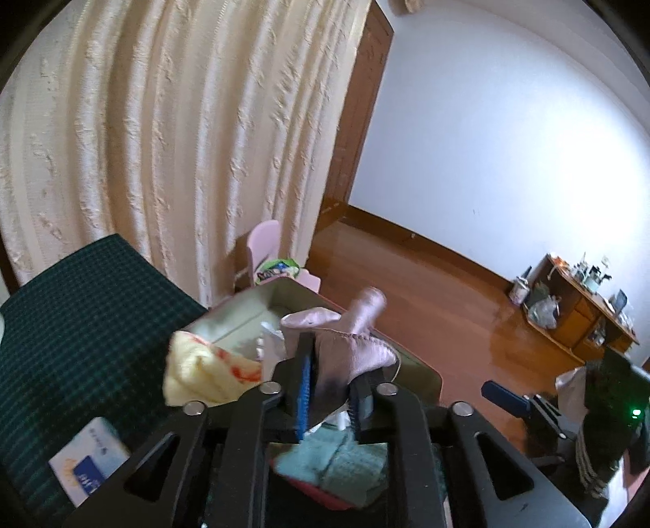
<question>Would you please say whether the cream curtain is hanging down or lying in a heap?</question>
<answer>The cream curtain is hanging down.</answer>
<question>Distance of the spot at (212, 123) from the lens, in cm? Tell me briefly.</question>
<answer>Its depth is about 58cm.</answer>
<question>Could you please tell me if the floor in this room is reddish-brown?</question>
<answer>Yes, the floor is reddish-brown.</answer>
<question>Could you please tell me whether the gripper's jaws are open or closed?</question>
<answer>Partly open.</answer>
<question>What is the direct line distance between the spot at (345, 345) and the spot at (228, 154), in cm? Tell me briefly.</question>
<answer>I'd say 84cm.</answer>
<question>Which is the more distant of the spot at (503, 200) and the spot at (345, 345)? Tell me briefly.</question>
<answer>The spot at (503, 200) sits farther back.</answer>
<question>Figure out whether the spot at (344, 216) or the spot at (264, 97) is nearer the camera. Tell me briefly.</question>
<answer>The spot at (264, 97) is nearer.</answer>
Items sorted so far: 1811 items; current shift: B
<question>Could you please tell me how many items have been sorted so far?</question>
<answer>So far, 1811 items have been sorted.</answer>
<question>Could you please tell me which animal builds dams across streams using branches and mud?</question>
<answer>The beaver builds dams across streams using branches and mud.</answer>
